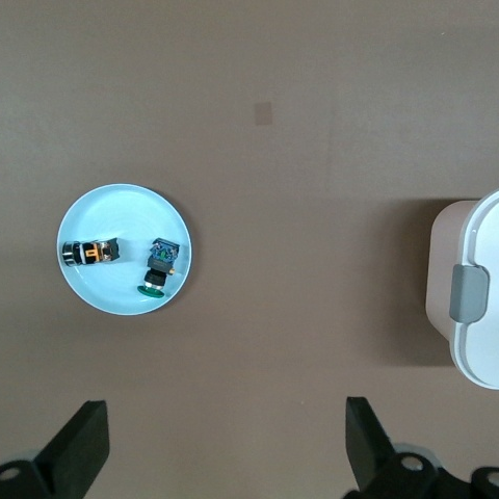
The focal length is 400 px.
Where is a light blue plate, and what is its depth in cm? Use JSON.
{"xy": [132, 213], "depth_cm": 56.6}
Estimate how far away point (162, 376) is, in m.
0.610
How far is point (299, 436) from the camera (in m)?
0.634
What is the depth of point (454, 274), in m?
0.446
